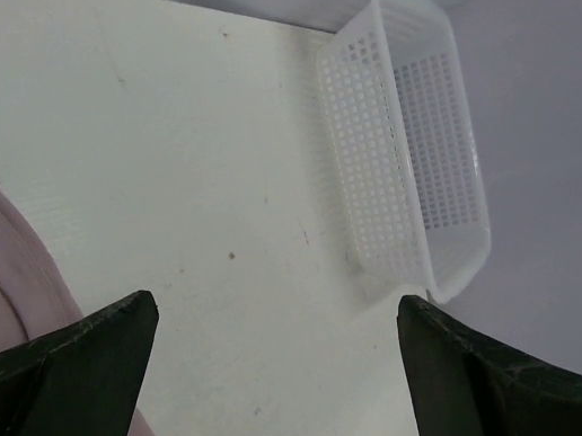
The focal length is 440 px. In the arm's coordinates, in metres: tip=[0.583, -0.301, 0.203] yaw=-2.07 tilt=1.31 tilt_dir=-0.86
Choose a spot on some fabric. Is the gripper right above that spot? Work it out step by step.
Fabric: at (3, 295)
Going straight down, the gripper lands at: (42, 326)
Error right in the picture ≈ -0.022 m
Error up in the picture ≈ 0.015 m
Picture right, in the arm's axes = (cos(yaw), sin(yaw)) = (cos(-2.07), sin(-2.07)) = (-0.479, -0.878)
Picture up, in the arm's axes = (-sin(yaw), cos(yaw)) = (0.878, -0.479)
Move = error right × picture right + error up × picture up = -0.022 × (-0.479, -0.878) + 0.015 × (0.878, -0.479) = (0.024, 0.012) m
Goal = tip + move = (0.583, -0.301) + (0.024, 0.012) = (0.607, -0.289) m
Length of the move = √(0.024² + 0.012²) = 0.027 m
Lined up (within 0.02 m)? 0.027 ≥ 0.02, so no
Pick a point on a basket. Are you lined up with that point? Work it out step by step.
Basket: at (390, 74)
Going straight down, the gripper lands at: (42, 326)
Error right in the picture ≈ 0.245 m
Error up in the picture ≈ 0.258 m
Picture right, in the arm's axes = (cos(yaw), sin(yaw)) = (cos(-2.07), sin(-2.07)) = (-0.479, -0.878)
Picture up, in the arm's axes = (-sin(yaw), cos(yaw)) = (0.878, -0.479)
Move = error right × picture right + error up × picture up = 0.245 × (-0.479, -0.878) + 0.258 × (0.878, -0.479) = (0.109, -0.339) m
Goal = tip + move = (0.583, -0.301) + (0.109, -0.339) = (0.692, -0.640) m
Length of the move = √(0.109² + (-0.339)²) = 0.356 m
Lined up (within 0.02 m)? 0.356 ≥ 0.02, so no
